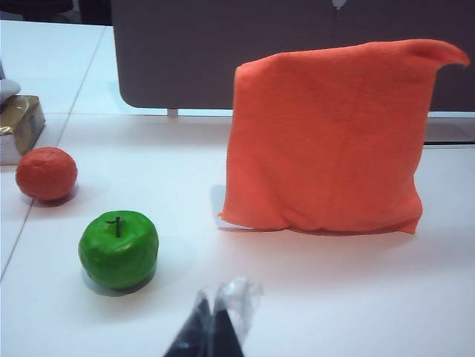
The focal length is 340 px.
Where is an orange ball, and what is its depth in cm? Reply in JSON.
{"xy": [47, 171], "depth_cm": 43.3}
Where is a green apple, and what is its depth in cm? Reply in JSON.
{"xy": [119, 242], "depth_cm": 33.9}
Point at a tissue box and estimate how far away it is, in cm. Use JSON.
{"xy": [22, 117], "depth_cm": 53.9}
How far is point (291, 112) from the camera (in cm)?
38.5
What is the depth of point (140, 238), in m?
0.348
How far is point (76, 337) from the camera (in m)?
0.326
